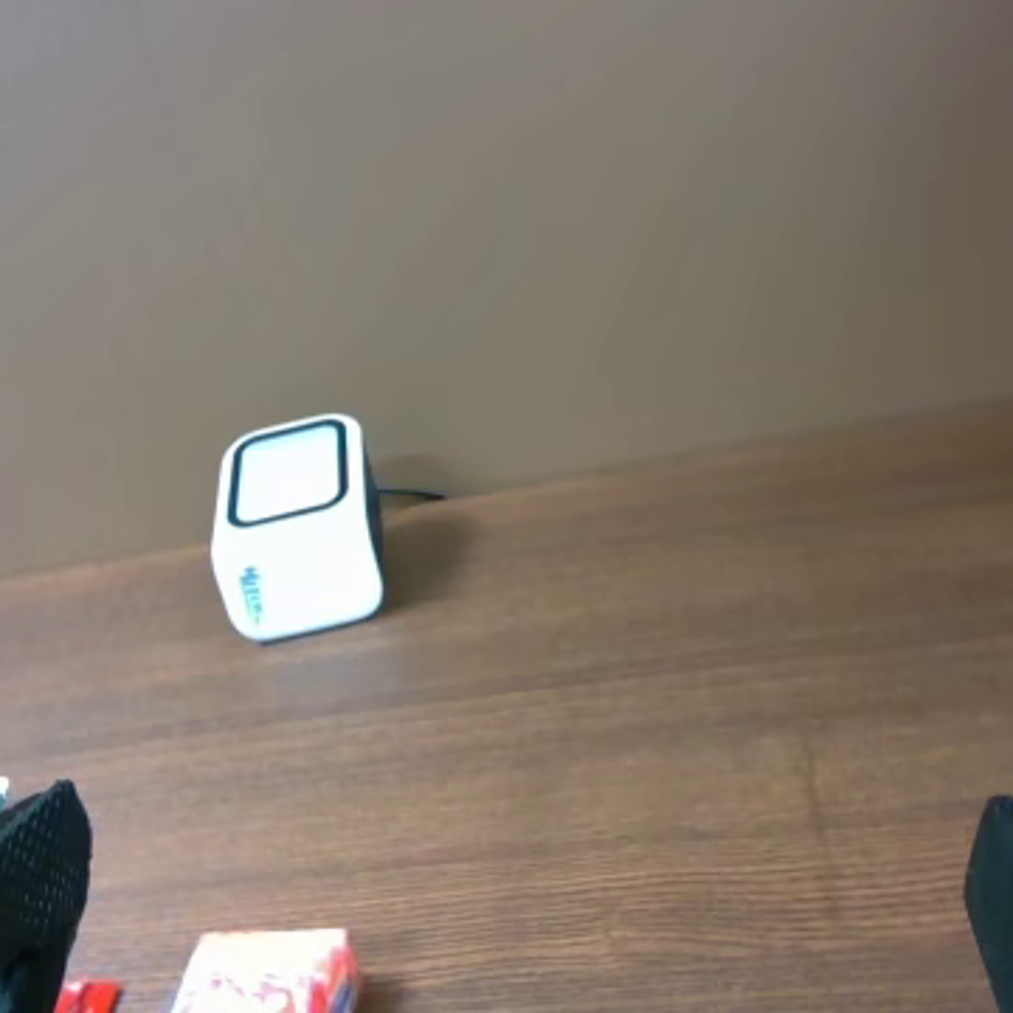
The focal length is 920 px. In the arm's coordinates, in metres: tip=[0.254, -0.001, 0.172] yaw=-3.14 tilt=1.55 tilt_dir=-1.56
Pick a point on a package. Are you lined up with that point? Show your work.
Package: at (260, 972)
Spot straight below the gripper: below the image
Offset right in the image ≈ -0.110 m
Offset up in the image ≈ 0.107 m
Image right, in the arm's axes = (cos(yaw), sin(yaw)) = (cos(-3.14), sin(-3.14)) = (-1.000, -0.002)
Image up, in the arm's axes = (-sin(yaw), cos(yaw)) = (0.002, -1.000)
Move = offset right × image right + offset up × image up = -0.110 × (-1.000, -0.002) + 0.107 × (0.002, -1.000) = (0.110, -0.107) m
Goal = tip + move = (0.254, -0.001) + (0.110, -0.107) = (0.364, -0.108) m
Distance to move = √(0.110² + (-0.107)²) = 0.153 m
Lined up (within 0.02 m)? 0.153 ≥ 0.02, so no
